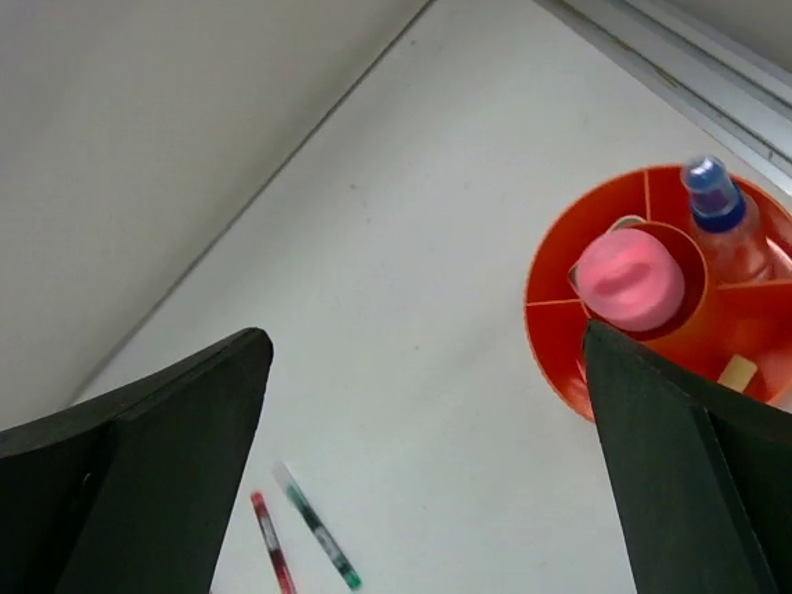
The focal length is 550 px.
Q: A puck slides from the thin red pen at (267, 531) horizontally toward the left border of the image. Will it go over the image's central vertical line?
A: no
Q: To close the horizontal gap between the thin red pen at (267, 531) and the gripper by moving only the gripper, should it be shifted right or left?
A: left
